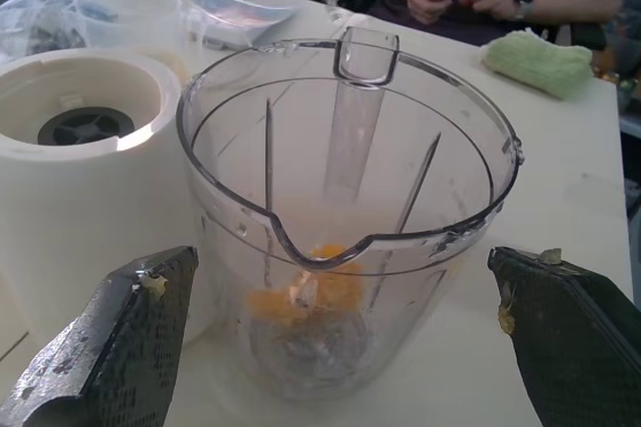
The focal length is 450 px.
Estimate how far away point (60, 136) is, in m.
0.230
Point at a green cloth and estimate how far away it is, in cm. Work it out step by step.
Pixel: (542, 63)
Endpoints: (493, 41), (589, 80)
Size in pixels = sqrt((589 - 493)**2 + (80 - 41)**2) = 104 px
True size ~ 13.2 cm
Depth = focal length * true size / size in pixels = 450 * 13.2 / 104 = 57.1 cm
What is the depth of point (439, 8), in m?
0.860
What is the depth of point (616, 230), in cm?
41.5
